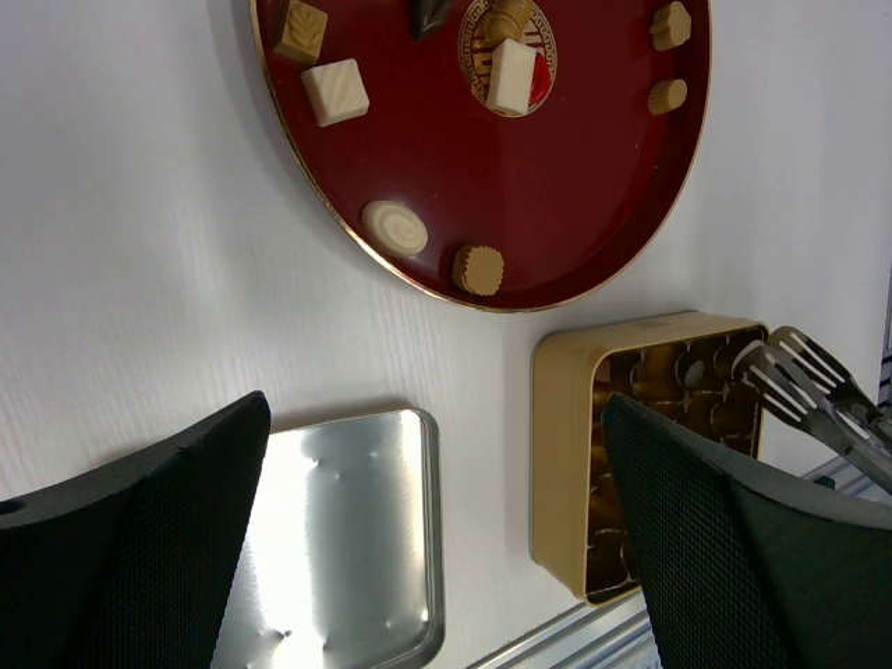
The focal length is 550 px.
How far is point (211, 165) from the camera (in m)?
0.258
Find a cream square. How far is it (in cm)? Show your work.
Position in the image: (336, 89)
Opposite edges: (310, 100), (362, 83)
Size in the image = sqrt((362 - 310)^2 + (100 - 83)^2) = 55 px
Physical size: about 2.7 cm
Distance from the camera = focal length * physical size / size in the image = 550 * 2.7 / 55 = 27.0 cm
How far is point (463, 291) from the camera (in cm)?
32.0
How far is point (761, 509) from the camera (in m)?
0.077
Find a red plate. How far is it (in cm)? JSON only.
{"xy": [565, 187], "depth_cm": 35.7}
